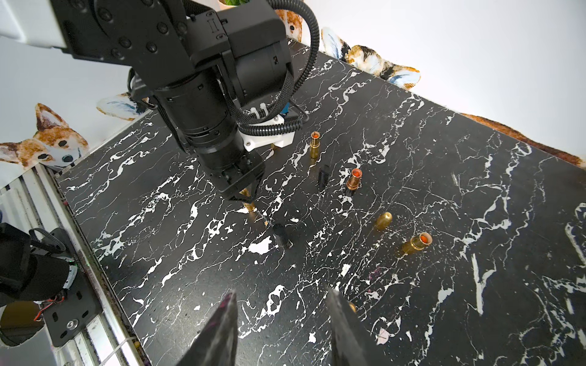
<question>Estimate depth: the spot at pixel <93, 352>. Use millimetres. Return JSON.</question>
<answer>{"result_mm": 315}</answer>
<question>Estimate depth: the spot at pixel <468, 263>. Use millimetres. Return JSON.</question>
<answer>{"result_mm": 319}</answer>
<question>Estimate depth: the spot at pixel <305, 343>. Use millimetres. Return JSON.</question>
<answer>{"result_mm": 291}</answer>
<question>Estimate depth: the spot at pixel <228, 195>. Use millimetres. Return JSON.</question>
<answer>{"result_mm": 247}</answer>
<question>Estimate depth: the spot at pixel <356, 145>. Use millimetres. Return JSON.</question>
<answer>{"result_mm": 439}</answer>
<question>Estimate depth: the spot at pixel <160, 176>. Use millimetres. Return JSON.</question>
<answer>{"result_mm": 447}</answer>
